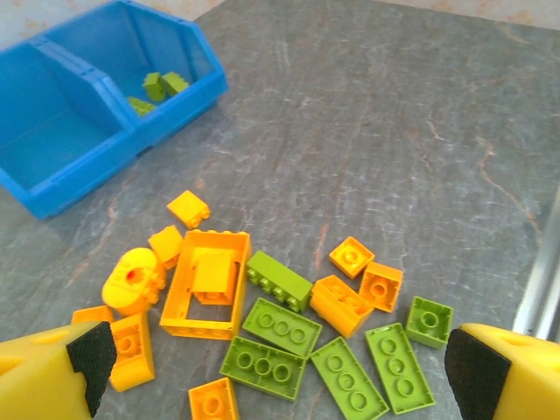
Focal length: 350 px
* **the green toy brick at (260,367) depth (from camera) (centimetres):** 28.2
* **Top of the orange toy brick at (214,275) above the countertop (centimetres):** 3.3
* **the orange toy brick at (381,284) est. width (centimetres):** 3.3
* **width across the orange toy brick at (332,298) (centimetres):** 5.0
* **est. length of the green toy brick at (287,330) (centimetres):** 6.5
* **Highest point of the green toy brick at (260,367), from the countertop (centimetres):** 2.4
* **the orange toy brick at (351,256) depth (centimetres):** 34.2
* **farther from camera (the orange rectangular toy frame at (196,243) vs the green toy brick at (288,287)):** orange rectangular toy frame
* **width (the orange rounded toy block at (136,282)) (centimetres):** 5.0
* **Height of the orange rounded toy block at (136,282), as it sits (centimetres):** 3.4
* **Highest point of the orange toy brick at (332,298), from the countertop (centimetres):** 3.8
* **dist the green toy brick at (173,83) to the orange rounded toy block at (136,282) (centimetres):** 32.7
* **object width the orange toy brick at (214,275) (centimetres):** 3.7
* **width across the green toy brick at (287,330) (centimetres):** 3.3
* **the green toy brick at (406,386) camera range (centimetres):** 26.8
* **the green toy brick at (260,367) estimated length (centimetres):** 6.4
